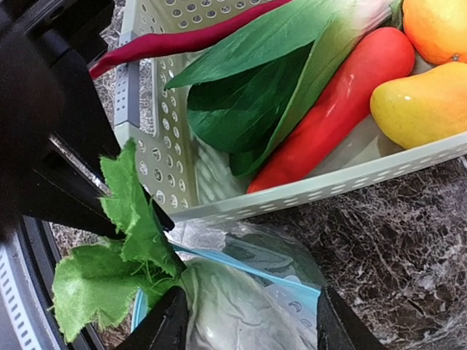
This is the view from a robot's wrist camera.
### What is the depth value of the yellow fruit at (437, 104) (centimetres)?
15.4

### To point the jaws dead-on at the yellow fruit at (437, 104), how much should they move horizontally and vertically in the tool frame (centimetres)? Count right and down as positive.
[11.2, -4.6]

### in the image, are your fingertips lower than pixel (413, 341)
no

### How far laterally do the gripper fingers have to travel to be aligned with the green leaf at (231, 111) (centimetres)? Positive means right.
-1.4

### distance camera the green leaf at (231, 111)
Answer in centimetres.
19.1

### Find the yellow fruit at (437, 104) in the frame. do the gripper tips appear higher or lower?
lower

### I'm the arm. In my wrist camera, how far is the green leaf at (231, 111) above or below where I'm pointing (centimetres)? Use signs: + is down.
-2.8

